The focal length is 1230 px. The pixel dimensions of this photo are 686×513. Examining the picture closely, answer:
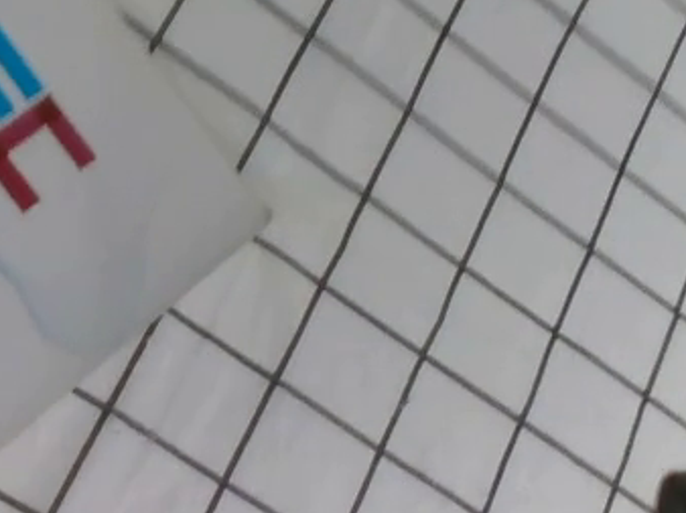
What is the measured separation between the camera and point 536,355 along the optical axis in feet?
1.566

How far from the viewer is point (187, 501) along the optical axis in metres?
0.400

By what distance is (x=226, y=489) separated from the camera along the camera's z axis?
1.338 feet

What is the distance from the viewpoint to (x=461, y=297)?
46.5 centimetres

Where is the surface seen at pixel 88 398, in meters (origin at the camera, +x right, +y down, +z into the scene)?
(-0.082, 0.046, 0.391)

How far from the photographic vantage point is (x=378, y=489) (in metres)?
0.435

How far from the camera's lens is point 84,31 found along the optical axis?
0.402 metres

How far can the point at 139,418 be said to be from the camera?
397 mm

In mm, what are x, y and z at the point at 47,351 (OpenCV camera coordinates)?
(-92, 30, 378)

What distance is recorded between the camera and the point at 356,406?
1.432 ft

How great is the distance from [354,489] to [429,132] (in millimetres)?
137

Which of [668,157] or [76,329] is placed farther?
[668,157]

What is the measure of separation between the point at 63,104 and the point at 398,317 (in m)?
0.144

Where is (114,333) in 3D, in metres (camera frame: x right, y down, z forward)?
(-0.073, 0.025, 0.392)

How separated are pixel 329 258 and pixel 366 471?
0.249 feet

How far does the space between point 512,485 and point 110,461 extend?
155 millimetres

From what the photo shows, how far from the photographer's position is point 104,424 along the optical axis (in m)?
0.391

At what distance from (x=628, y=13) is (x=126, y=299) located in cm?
25.7

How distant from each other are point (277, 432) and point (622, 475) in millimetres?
147
